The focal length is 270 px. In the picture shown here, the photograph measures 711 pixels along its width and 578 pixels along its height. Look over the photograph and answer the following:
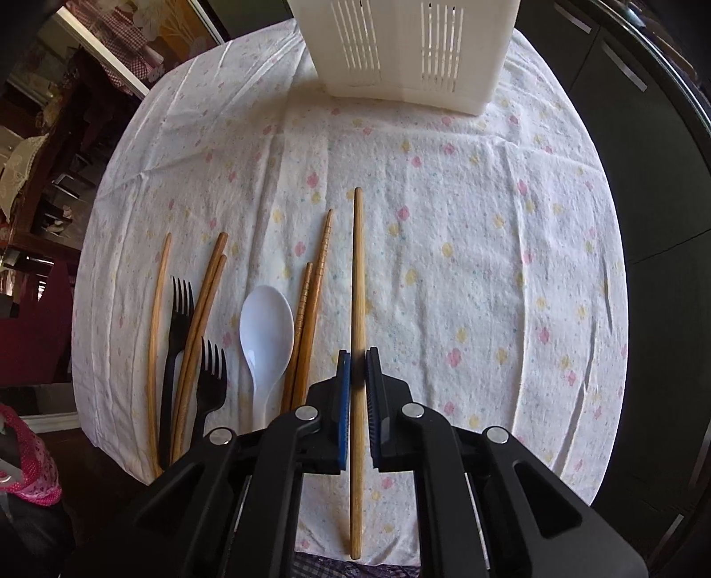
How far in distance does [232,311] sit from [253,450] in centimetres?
12.7

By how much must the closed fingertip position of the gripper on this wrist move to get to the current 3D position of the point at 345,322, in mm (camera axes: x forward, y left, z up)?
(32, 6, 20)

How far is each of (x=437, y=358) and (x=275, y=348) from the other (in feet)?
0.320

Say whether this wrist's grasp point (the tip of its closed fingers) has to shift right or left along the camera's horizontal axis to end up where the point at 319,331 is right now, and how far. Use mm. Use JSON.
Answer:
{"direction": "left", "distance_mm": 21}

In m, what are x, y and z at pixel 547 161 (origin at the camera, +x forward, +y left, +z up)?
(0.151, -0.147, 0.100)

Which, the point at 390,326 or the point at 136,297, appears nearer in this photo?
the point at 390,326

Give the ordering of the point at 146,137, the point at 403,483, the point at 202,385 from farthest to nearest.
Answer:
the point at 146,137
the point at 202,385
the point at 403,483

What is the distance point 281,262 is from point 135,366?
178mm

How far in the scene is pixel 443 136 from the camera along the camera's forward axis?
0.547 ft

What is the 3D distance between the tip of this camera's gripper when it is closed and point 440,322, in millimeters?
57

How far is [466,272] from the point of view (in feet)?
0.504

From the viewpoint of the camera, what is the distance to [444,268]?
156mm

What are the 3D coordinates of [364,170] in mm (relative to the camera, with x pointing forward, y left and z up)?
(175, -7, 85)

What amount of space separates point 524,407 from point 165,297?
27.5 cm

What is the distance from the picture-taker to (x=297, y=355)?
0.160m

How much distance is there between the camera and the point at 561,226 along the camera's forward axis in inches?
5.74

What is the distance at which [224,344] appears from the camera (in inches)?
6.81

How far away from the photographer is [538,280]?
0.144 meters

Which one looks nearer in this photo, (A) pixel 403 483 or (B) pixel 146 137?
(A) pixel 403 483

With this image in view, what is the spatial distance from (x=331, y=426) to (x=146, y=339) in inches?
8.24

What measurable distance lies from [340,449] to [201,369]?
150mm

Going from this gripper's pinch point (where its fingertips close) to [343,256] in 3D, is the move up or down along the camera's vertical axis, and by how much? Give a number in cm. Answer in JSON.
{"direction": "up", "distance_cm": 5.9}

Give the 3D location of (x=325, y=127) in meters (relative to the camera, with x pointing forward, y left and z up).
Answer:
(0.186, 0.022, 0.130)

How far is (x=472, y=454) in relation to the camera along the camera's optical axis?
62 millimetres

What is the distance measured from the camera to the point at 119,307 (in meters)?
0.201

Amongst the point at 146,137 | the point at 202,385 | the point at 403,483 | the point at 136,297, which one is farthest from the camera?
the point at 146,137
